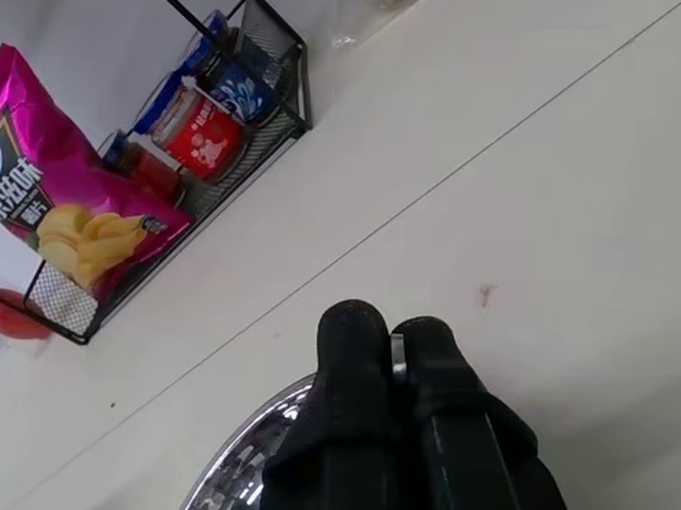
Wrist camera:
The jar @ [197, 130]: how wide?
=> 62 mm
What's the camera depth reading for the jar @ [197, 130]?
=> 450 mm
